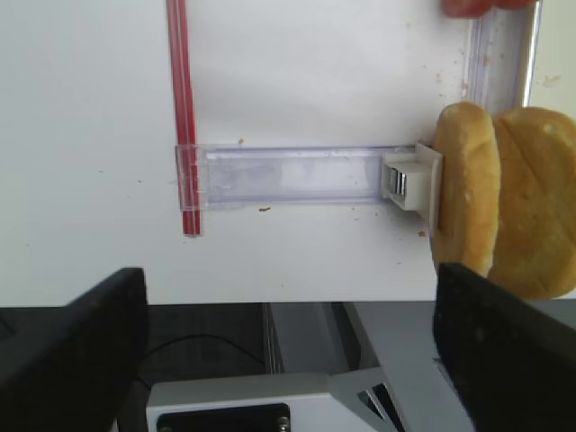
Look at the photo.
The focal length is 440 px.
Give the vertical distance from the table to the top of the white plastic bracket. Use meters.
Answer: 0.055 metres
